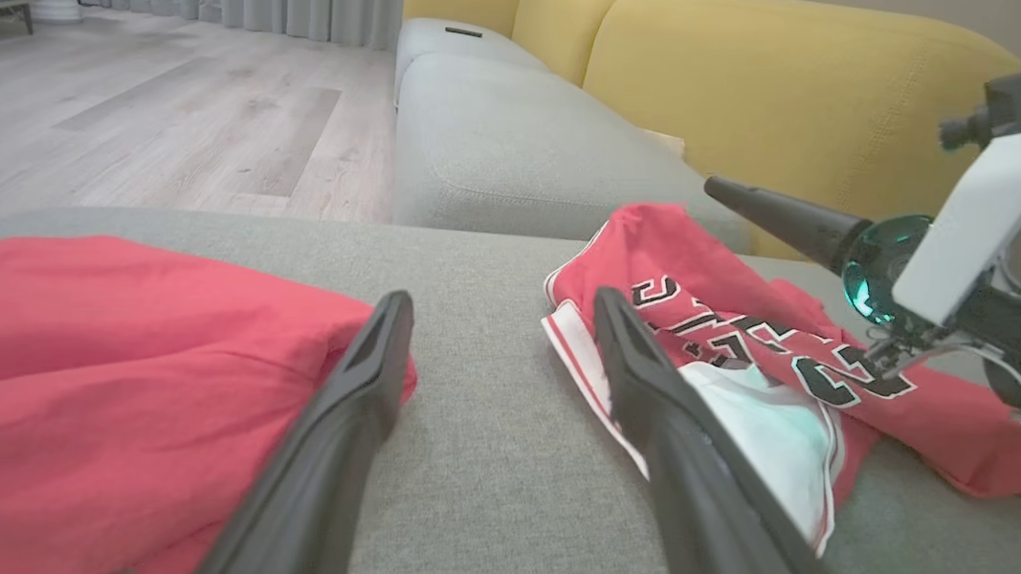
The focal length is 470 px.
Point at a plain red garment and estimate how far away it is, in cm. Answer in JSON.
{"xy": [722, 316], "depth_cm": 32.0}
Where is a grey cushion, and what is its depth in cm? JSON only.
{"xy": [505, 502], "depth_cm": 20.9}
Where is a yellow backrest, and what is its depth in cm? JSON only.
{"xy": [565, 2], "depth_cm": 182.5}
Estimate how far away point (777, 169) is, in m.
0.777
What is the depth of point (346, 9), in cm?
322.0
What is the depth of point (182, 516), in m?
0.146
